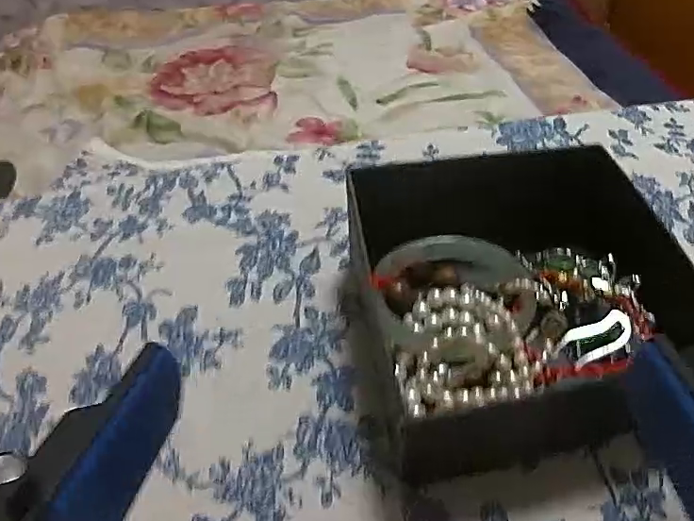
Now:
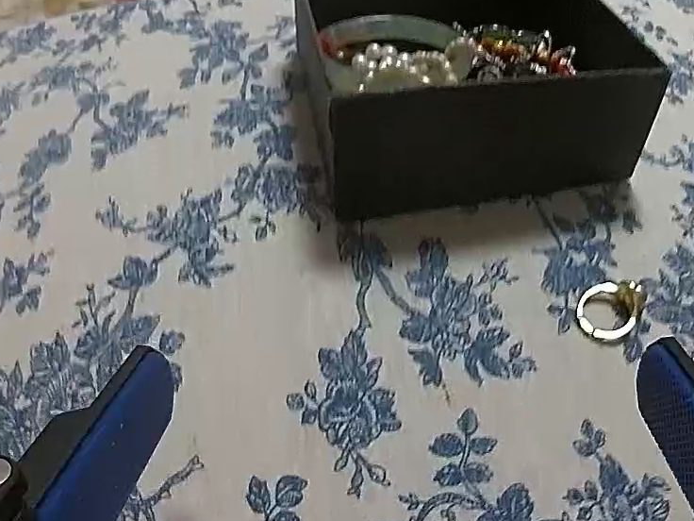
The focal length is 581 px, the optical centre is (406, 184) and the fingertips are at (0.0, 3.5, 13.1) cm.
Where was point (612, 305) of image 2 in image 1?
out of view
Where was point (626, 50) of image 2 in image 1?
[692, 301]
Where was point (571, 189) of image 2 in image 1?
[628, 433]
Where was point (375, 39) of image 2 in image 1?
[434, 265]
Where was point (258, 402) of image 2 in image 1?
out of view
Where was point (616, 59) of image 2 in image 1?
[681, 306]
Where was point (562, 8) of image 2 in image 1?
[626, 231]
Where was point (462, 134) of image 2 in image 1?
[523, 416]
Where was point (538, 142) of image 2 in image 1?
[600, 416]
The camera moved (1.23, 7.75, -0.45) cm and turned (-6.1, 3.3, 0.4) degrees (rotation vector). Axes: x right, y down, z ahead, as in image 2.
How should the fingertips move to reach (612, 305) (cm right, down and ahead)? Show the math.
Same point in image 1: out of view, so can't triangulate
Estimated depth ≈ 19.0 cm
Right of the camera ≈ 7.2 cm
Down from the camera ≈ 4.2 cm
Offset = (right, down, depth) - fingertips = (7.2, 4.2, 19.0) - (0.0, 3.5, 13.1) = (7.2, 0.7, 5.9) cm
Between the fingers? no
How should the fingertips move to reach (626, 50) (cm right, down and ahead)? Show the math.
Same point in image 1: (692, 301)
Lens distortion: too large to triangulate
Estimated depth ≈ 22.2 cm
Right of the camera ≈ 9.0 cm
Down from the camera ≈ -5.5 cm
Offset = (right, down, depth) - fingertips = (9.0, -5.5, 22.2) - (0.0, 3.5, 13.1) = (9.0, -9.0, 9.1) cm
Between the fingers? no
